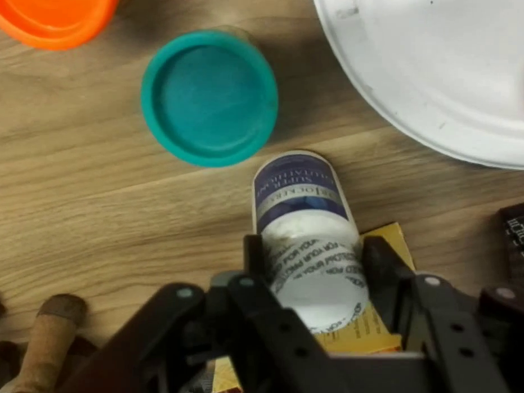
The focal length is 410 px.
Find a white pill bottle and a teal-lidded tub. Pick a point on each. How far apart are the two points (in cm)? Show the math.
White pill bottle: at (303, 193), depth ≈ 17.7 cm
Teal-lidded tub: at (210, 98), depth ≈ 15.2 cm
Gap across the image ≈ 5.1 cm
Depth gap = 17.7 - 15.2 = 2.5 cm
Distance = √(gap across the image² + depth gap²) = √(5.1² + 2.5²) = 5.7 cm
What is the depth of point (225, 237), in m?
0.252
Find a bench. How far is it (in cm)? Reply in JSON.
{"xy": [75, 219], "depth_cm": 25.7}
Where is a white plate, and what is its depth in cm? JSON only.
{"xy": [412, 67], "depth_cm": 18.1}
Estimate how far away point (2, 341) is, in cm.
32.9
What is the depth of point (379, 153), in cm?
21.2
